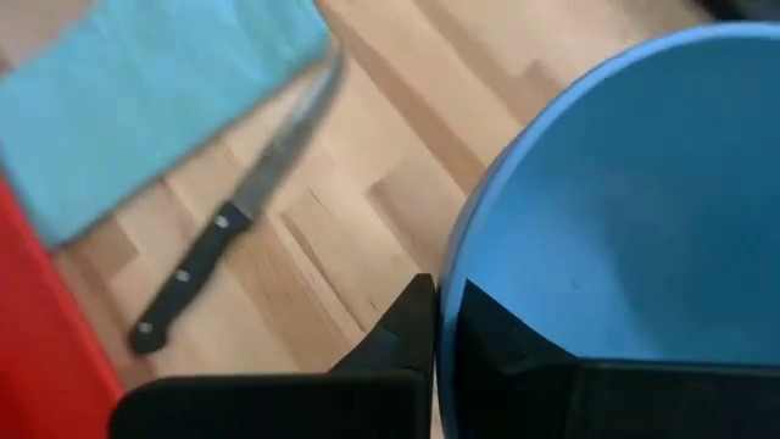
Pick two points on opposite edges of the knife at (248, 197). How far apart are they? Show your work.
True size ≈ 20.5 cm
Opposite edges: (136, 351), (344, 67)
Size in pixels = sqrt((344 - 136)^2 + (351 - 67)^2) = 352 px
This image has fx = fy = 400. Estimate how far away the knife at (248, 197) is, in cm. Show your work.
Depth = focal length * true size / size in pixels = 400 * 20.5 / 352 = 23.3 cm
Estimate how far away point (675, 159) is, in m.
0.120
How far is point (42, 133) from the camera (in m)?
0.253
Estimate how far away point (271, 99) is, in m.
0.231
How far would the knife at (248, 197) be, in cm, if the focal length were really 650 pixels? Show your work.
Depth = focal length * true size / size in pixels = 650 * 20.5 / 352 = 37.9 cm
